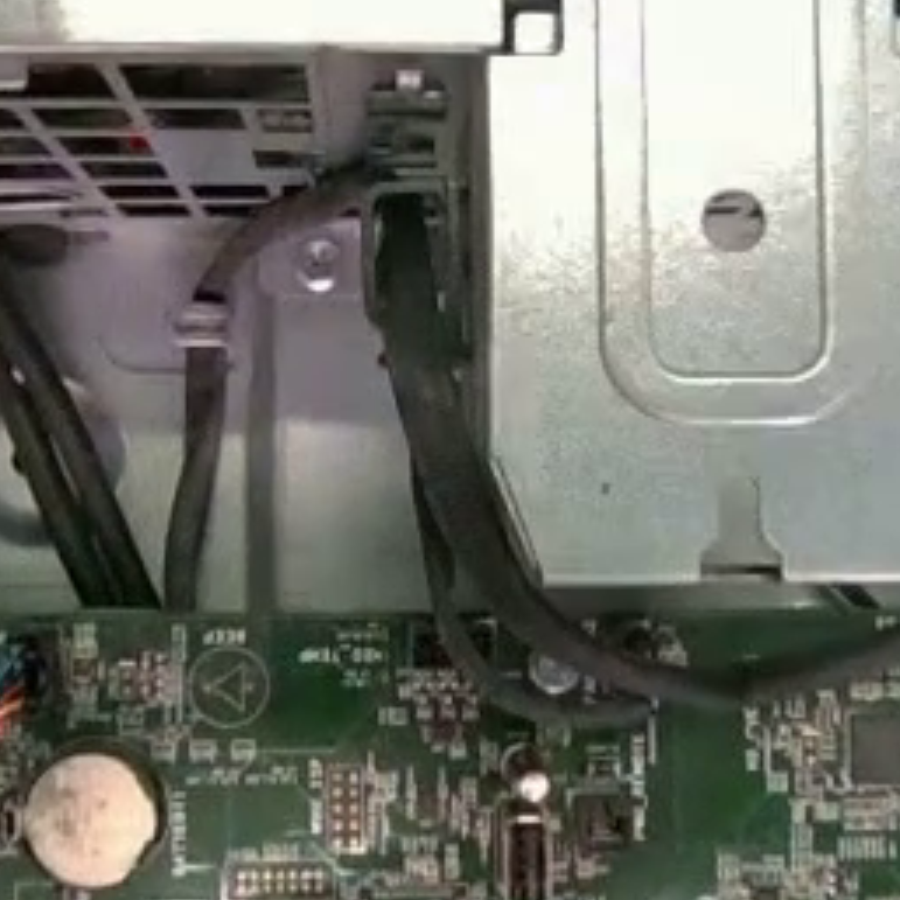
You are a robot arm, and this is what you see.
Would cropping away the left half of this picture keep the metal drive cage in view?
yes
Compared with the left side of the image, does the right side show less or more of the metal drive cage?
more
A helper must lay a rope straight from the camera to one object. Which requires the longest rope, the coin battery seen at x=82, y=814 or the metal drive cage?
the coin battery
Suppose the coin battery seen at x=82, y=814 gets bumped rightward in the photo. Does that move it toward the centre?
yes
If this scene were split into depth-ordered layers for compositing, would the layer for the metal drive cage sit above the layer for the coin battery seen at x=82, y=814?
yes
